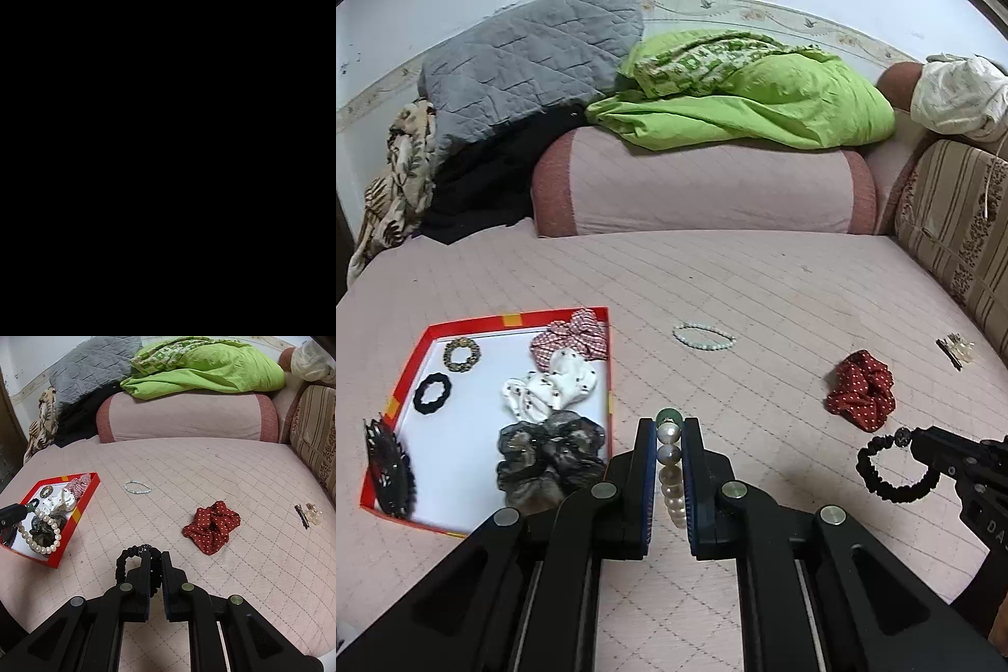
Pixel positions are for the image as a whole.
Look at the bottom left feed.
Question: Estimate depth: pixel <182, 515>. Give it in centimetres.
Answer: roughly 30.1 cm

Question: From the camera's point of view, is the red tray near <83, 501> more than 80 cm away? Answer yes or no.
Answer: no

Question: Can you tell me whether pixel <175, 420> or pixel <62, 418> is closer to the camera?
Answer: pixel <175, 420>

